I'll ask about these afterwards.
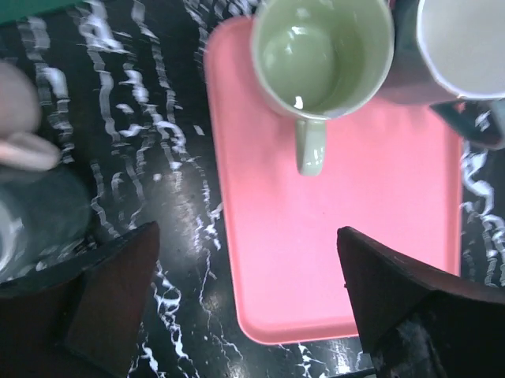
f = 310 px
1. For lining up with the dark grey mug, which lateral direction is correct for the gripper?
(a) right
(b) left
(a) right
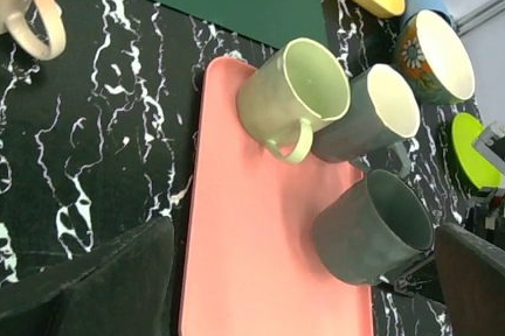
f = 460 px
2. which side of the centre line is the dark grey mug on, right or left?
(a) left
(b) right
(b) right
